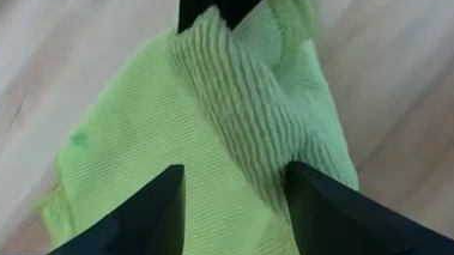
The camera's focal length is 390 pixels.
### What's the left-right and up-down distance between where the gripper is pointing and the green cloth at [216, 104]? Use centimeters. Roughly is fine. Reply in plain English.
1 cm left and 2 cm up, roughly.

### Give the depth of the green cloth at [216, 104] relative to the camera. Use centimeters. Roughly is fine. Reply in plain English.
It's 10 cm away.

